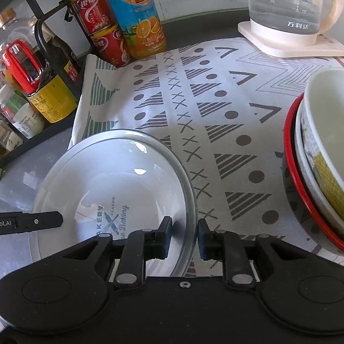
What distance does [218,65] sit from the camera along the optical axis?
307 mm

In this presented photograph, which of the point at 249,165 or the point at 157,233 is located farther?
the point at 249,165

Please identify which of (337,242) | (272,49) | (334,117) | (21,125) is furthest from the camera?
(21,125)

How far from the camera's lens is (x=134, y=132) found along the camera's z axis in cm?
18.6

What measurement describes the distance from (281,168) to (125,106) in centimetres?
25.7

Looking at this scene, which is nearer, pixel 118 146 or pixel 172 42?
pixel 118 146

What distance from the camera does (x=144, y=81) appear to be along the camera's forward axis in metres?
0.335

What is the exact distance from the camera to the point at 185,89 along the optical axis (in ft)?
0.970

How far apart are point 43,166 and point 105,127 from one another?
15.0cm

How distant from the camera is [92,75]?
31.1 centimetres

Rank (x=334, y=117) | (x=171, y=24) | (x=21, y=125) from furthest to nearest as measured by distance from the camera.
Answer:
(x=171, y=24) → (x=21, y=125) → (x=334, y=117)

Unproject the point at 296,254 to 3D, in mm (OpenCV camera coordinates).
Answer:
(51, 34, 65)

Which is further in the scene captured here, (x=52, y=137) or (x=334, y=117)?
(x=52, y=137)

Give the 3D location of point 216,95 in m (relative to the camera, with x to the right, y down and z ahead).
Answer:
(0.066, -0.116, 0.275)

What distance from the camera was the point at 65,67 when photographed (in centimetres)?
26.4

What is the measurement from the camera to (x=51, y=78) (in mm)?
251

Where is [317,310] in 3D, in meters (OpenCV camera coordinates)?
(0.039, 0.038, 0.033)

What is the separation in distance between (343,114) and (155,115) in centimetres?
24.5

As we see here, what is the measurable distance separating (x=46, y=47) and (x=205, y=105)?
25.4 centimetres

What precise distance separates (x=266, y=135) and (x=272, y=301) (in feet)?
0.718

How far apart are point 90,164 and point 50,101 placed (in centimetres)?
17.7

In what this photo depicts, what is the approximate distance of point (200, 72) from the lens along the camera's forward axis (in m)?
0.309

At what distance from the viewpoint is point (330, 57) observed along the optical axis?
26.6 cm
